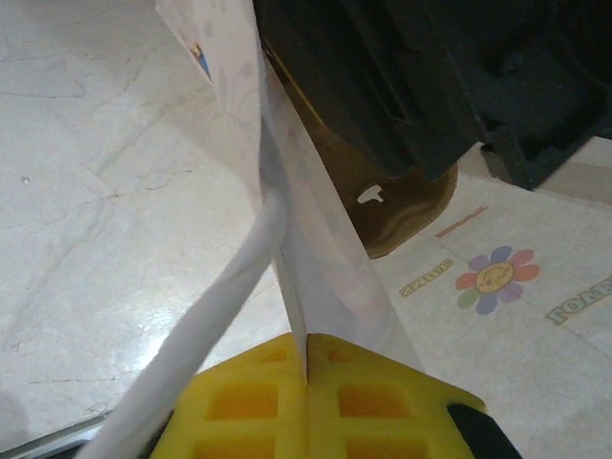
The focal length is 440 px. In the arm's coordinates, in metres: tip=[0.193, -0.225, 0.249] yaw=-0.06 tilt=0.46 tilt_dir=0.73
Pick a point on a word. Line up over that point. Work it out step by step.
Word: at (572, 307)
Spot straight below the gripper: (196, 202)
Error right in the picture ~ 0.119 m
Error up in the picture ~ -0.019 m
Picture right, in the arm's axes = (cos(yaw), sin(yaw)) = (cos(-0.06), sin(-0.06)) = (0.998, -0.060)
Picture up, in the arm's axes = (-sin(yaw), cos(yaw)) = (0.060, 0.998)
Move = error right * picture right + error up * picture up = 0.119 * (0.998, -0.060) + (-0.019) * (0.060, 0.998) = (0.118, -0.026) m
New position = tip + move = (0.193, -0.225) + (0.118, -0.026) = (0.311, -0.251) m
Distance to move = sqrt(0.118**2 + (-0.026)**2) = 0.121 m
Lined up already (within 0.02 m)? 0.121 >= 0.02, so no
